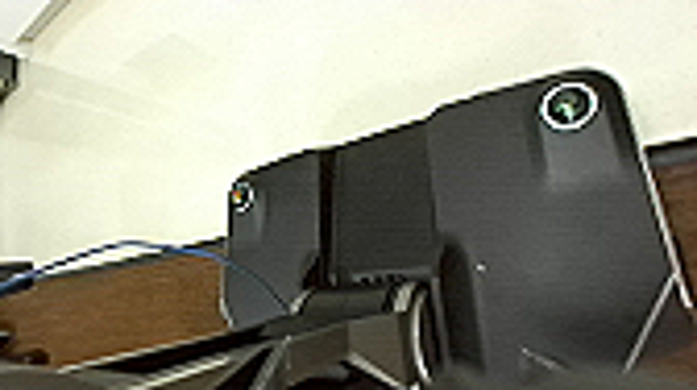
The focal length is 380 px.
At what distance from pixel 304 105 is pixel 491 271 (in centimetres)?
71.4

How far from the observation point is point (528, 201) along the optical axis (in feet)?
1.45

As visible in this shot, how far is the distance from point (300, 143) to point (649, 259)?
78.5 cm

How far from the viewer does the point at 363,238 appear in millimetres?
589

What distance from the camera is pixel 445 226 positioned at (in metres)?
0.48

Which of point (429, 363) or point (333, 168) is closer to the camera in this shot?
point (429, 363)

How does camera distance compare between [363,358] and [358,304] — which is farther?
[358,304]

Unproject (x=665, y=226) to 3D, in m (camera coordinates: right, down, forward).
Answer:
(0.312, 0.031, 0.367)

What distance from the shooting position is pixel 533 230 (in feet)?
1.42

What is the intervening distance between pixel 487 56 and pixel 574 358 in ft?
1.97

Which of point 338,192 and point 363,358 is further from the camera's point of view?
point 338,192

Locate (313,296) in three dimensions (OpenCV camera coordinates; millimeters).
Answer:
(-44, 131, 479)

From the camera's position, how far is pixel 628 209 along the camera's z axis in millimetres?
391

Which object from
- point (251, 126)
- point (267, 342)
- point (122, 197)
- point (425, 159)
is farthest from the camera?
point (122, 197)

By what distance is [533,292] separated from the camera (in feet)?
1.38

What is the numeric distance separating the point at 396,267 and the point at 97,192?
1.49 meters

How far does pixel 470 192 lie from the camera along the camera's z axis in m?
0.48

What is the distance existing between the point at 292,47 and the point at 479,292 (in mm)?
867

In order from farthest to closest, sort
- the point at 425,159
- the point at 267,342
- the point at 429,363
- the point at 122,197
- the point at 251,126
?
the point at 122,197, the point at 251,126, the point at 425,159, the point at 429,363, the point at 267,342

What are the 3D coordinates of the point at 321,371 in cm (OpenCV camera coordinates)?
(-2.2, 14.7, 31.0)

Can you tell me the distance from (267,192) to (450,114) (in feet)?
1.15

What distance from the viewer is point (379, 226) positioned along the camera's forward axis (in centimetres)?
57.8

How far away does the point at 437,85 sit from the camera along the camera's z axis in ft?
2.70
